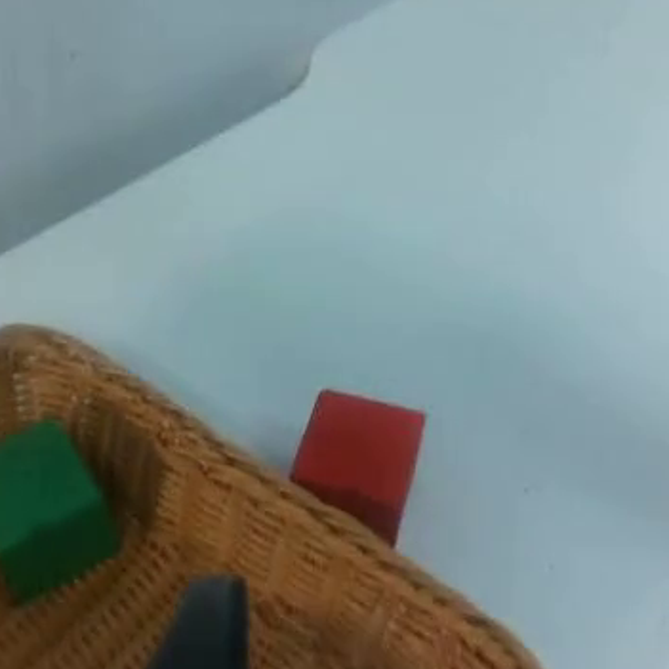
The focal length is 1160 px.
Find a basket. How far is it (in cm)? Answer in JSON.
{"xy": [410, 620], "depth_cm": 44.2}
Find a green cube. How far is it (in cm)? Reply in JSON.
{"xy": [39, 509], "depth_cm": 46.8}
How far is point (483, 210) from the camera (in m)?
0.656
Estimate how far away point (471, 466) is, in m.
0.549
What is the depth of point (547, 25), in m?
0.760
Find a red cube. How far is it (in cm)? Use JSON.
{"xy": [357, 456], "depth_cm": 49.5}
